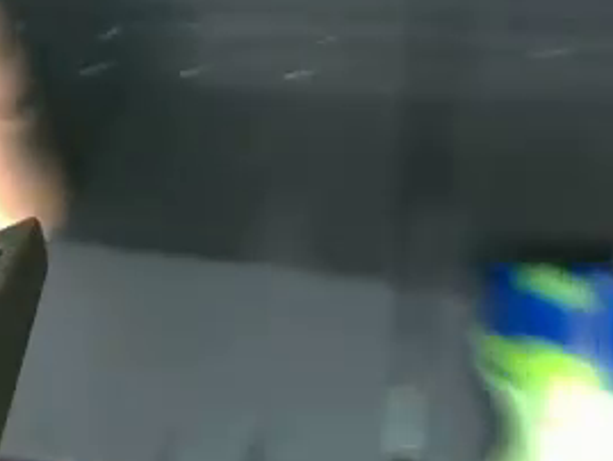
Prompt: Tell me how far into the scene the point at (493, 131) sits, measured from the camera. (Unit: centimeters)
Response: About 48.5 centimeters

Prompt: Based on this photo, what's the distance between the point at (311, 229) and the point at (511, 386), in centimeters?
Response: About 15.2 centimeters

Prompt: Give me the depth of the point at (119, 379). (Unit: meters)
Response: About 0.381 meters

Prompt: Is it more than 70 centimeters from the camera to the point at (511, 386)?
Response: No

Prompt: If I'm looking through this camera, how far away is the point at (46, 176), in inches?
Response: About 18.8 inches

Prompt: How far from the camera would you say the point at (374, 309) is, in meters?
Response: About 0.401 meters

